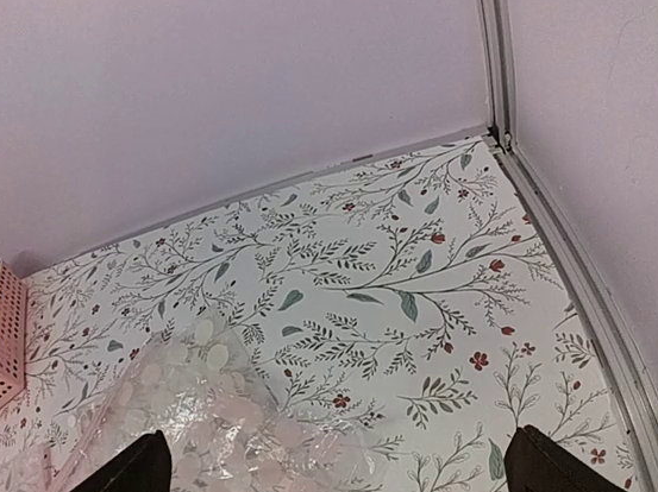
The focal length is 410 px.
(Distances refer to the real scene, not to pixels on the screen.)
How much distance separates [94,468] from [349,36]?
0.597m

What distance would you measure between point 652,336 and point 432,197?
11.54 inches

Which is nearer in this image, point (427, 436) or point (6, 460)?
point (427, 436)

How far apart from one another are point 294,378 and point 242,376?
54mm

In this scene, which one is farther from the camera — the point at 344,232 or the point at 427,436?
the point at 344,232

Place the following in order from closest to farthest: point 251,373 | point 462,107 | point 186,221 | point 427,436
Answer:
point 427,436
point 251,373
point 462,107
point 186,221

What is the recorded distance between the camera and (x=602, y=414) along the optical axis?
0.849ft

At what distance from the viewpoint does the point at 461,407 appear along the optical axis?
308 millimetres

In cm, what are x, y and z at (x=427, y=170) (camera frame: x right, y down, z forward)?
(12.8, -9.8, 51.1)

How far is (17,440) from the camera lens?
0.417m

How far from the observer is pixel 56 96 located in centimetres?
46.4

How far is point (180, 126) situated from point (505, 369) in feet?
1.640

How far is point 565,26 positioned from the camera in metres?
0.297

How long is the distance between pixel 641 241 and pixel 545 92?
20.8 cm

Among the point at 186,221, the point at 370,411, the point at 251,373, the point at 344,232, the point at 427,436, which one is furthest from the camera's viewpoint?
the point at 186,221

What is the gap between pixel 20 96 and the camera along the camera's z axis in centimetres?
45.2

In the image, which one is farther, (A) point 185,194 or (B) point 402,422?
(A) point 185,194

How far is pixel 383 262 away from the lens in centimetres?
43.5

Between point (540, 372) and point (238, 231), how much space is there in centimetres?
41.0

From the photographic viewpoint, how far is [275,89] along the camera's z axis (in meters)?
0.505

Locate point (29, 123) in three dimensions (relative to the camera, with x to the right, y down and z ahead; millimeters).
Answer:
(-458, -189, 484)

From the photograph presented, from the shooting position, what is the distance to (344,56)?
478 millimetres

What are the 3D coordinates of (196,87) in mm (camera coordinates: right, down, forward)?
(-174, -210, 490)
